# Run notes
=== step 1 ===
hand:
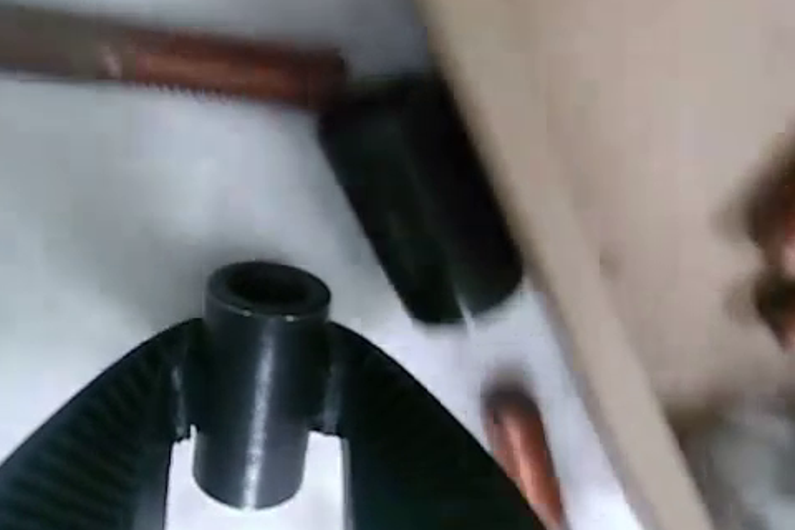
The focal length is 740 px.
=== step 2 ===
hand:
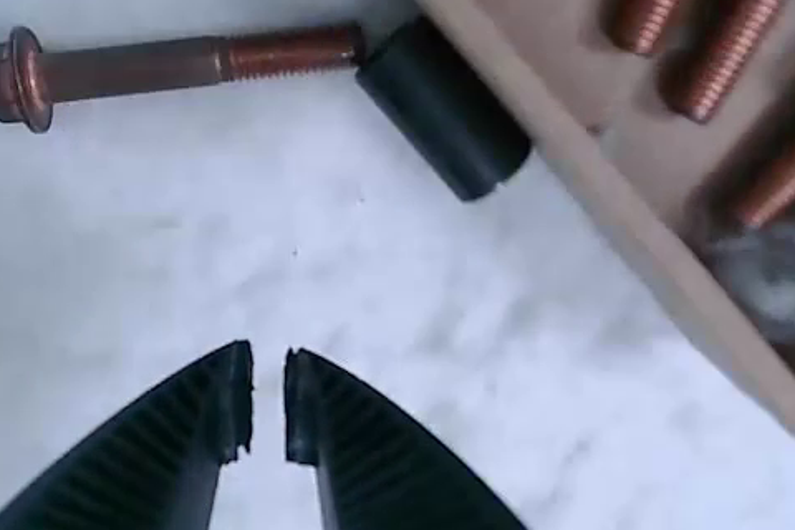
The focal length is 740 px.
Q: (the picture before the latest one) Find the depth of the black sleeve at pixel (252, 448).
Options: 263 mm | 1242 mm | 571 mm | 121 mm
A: 121 mm
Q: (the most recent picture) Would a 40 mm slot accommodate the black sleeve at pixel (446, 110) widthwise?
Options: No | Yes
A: Yes
